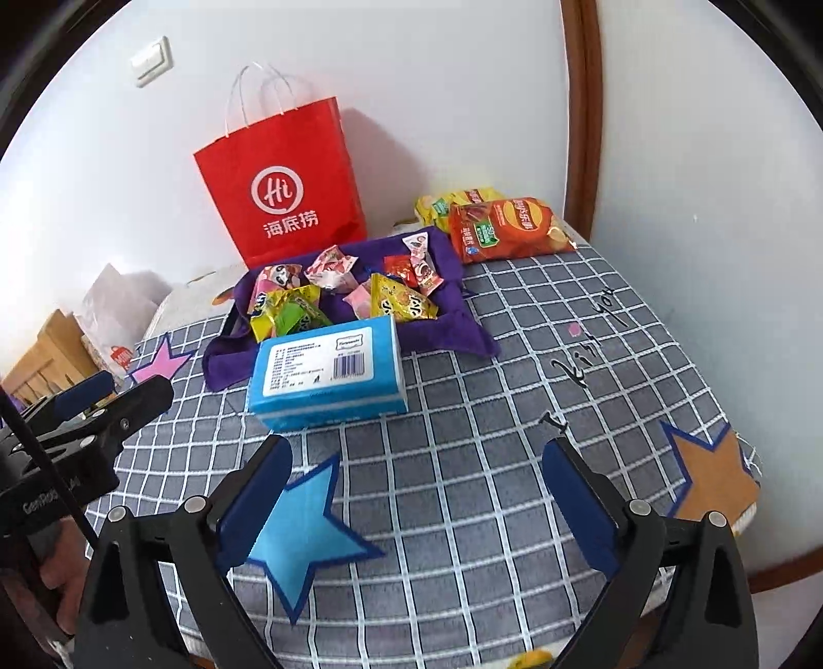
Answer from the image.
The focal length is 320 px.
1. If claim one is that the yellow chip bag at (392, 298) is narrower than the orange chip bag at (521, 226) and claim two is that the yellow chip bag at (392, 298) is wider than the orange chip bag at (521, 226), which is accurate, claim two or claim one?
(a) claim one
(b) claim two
(a)
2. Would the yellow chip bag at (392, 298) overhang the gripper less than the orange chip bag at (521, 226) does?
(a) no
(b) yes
(b)
